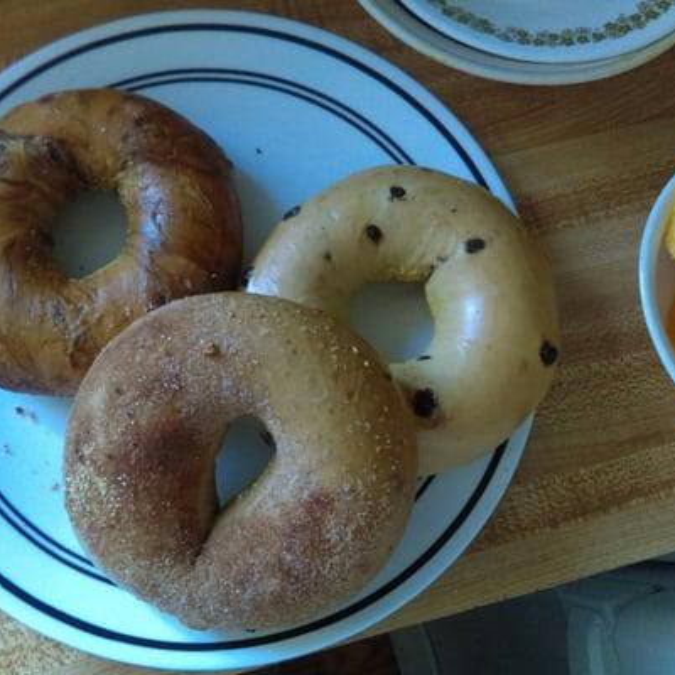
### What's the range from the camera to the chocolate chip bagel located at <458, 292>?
58.3 centimetres

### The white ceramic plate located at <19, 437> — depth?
62.0 centimetres

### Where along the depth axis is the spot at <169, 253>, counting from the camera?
59.5 centimetres

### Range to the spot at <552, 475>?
61.8 centimetres

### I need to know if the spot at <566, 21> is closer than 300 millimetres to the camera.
no

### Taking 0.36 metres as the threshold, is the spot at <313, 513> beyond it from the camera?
yes

